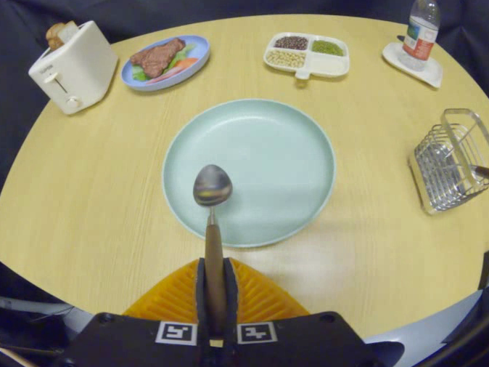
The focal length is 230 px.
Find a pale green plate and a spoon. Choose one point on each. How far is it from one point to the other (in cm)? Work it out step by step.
Pale green plate: at (273, 147), depth ≈ 28.8 cm
Spoon: at (212, 198), depth ≈ 20.4 cm
Offset across the image ≈ 9.2 cm
Depth offset = 28.8 − 20.4 = 8.4 cm
Total distance = √(offset across the image² + depth offset²) = √(9.2² + 8.4²) = 12.5 cm
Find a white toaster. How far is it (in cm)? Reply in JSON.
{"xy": [74, 74], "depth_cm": 34.8}
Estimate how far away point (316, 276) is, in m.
0.19
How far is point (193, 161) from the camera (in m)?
0.30
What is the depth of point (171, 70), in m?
0.41
